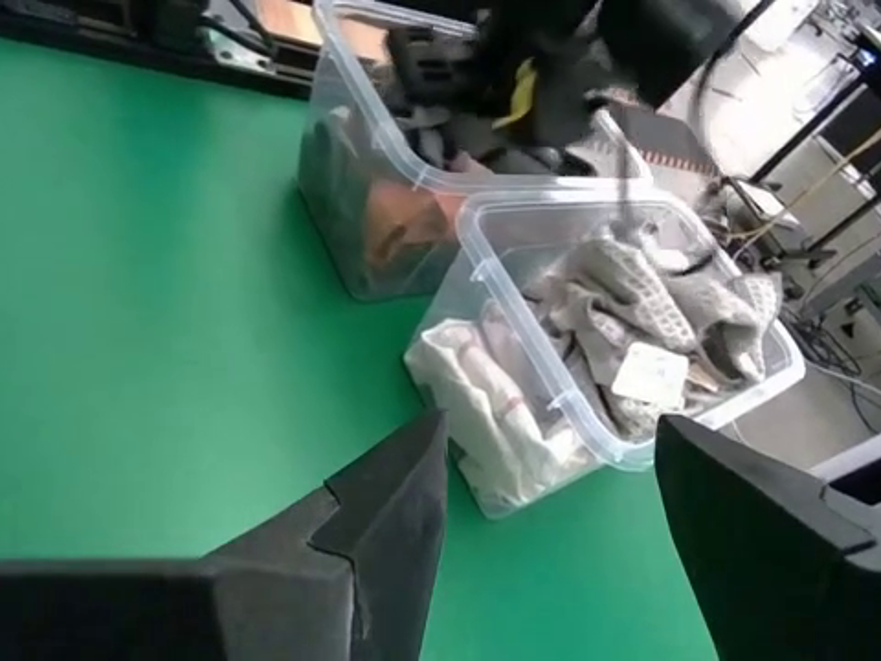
**If I wanted my jaws lined up with the tag at (652, 373), how far would I slide sideways?**
6.4cm right or so.

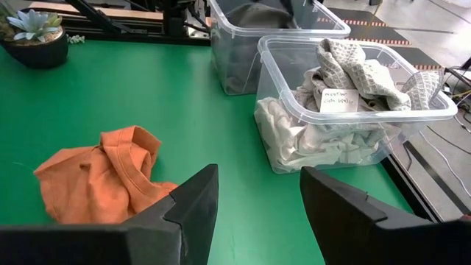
**If I wanted my jaws lined up with the tag, how far would I slide sideways?**
10.2cm right or so.

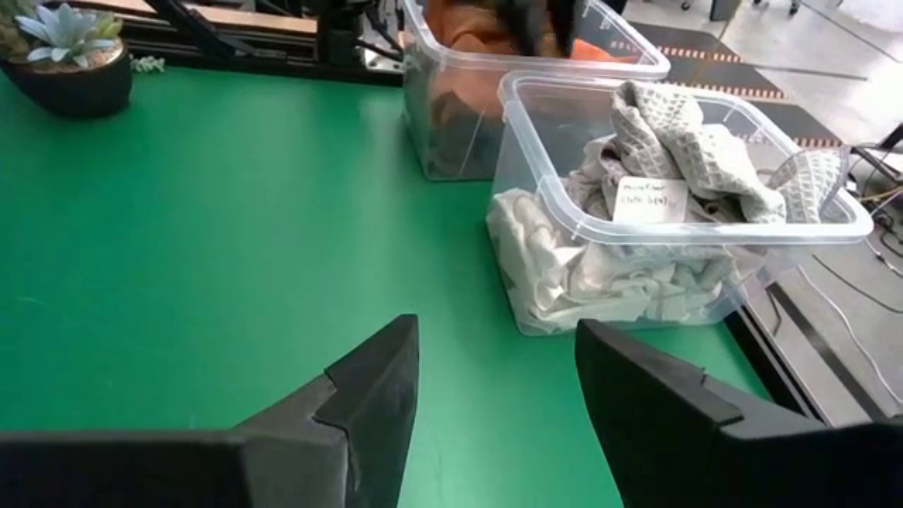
**If I wanted my jaws lined up with the tag, how far would I slide sideways?**
9.2cm right or so.

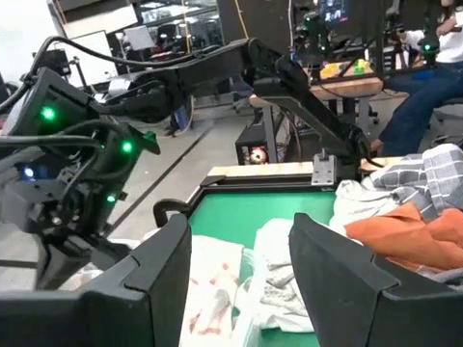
**If I wanted my jaws lined up with the orange towel at (437, 245), how far would I slide sideways?**
29.6cm right or so.

